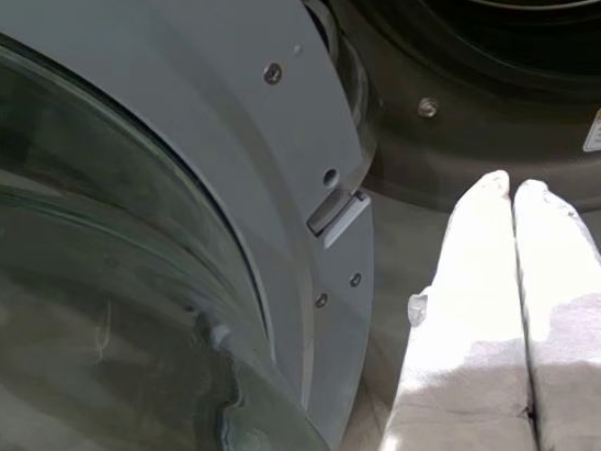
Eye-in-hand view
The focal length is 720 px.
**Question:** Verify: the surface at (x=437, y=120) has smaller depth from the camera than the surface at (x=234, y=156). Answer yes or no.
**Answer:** no

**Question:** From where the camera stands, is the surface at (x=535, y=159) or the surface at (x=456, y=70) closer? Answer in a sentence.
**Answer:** It looks like the surface at (x=456, y=70) is nearer.

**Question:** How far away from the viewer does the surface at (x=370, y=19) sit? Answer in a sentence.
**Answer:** That's 37.1 cm.

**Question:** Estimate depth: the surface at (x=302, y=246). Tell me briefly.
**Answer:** Around 30.6 cm.

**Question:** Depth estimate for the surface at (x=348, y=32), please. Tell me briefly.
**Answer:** Somewhere near 37.4 cm.

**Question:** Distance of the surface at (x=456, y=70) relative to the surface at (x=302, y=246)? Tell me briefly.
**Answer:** About 16.8 cm.

